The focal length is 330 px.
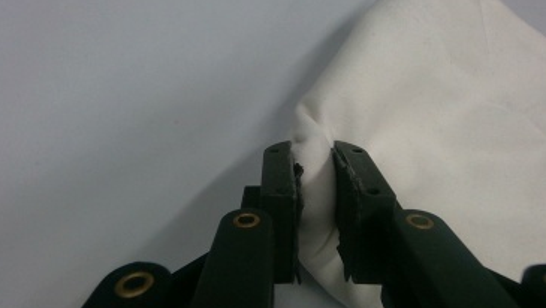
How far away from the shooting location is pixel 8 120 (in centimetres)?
12.3

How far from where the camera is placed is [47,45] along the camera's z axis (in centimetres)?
14.0

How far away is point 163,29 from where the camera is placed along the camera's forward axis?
0.151 meters

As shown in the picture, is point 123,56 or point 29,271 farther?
point 123,56

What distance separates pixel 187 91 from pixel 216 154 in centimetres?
3.2

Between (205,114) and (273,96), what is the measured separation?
0.029m

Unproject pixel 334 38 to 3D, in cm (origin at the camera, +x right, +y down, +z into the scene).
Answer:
(3.1, -5.8, 15.9)

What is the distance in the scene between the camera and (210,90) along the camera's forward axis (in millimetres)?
138

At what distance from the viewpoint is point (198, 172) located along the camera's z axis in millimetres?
120

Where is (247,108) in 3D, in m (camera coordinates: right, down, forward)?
(-0.010, -0.019, 0.136)

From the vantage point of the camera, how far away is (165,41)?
147 mm

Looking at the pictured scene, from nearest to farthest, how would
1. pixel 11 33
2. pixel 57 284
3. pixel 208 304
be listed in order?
pixel 208 304, pixel 57 284, pixel 11 33

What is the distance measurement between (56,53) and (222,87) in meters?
0.071

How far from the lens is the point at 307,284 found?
0.090 m

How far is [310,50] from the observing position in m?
0.154

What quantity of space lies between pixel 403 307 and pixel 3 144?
138mm

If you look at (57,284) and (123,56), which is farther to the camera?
(123,56)
